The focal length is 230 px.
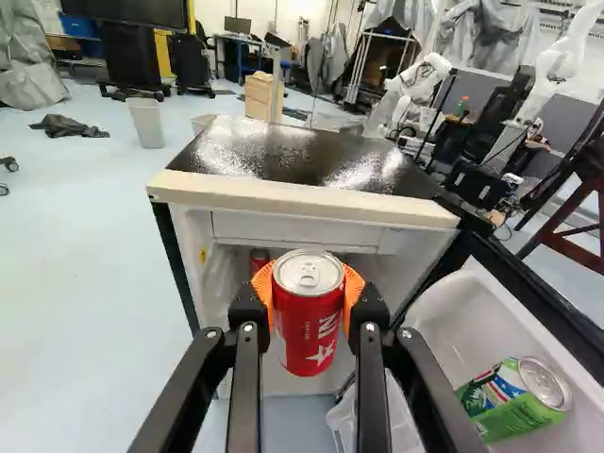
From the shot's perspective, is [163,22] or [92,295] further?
[163,22]

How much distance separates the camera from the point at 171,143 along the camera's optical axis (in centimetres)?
231.6

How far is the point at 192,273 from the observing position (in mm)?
383

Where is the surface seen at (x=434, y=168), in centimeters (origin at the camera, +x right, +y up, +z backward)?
(147.7, 81.8, -269.3)

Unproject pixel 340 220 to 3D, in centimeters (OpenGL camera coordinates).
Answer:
(4.1, 2.3, -31.8)

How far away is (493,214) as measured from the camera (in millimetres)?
1422

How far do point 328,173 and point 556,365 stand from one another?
0.376 m

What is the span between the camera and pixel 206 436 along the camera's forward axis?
26.57 inches

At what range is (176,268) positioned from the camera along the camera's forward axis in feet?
1.209

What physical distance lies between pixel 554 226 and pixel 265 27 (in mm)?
7840

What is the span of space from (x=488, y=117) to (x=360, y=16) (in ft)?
24.341

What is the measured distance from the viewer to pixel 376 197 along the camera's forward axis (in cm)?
34.4

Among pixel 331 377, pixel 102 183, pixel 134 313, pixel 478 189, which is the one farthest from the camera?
pixel 102 183

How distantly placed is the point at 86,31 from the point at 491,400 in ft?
19.378

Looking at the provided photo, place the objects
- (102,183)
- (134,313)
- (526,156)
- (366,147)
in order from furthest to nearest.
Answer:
(526,156), (102,183), (134,313), (366,147)

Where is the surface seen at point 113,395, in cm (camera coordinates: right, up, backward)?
(-63.6, -51.2, -70.5)

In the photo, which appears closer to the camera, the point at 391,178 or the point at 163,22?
the point at 391,178

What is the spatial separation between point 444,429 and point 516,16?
14.901 ft

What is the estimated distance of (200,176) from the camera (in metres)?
0.316

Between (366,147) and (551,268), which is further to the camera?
(551,268)

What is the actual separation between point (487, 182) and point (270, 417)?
1619 mm

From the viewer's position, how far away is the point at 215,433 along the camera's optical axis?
0.686 m

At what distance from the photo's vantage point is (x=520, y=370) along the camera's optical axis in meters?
0.232
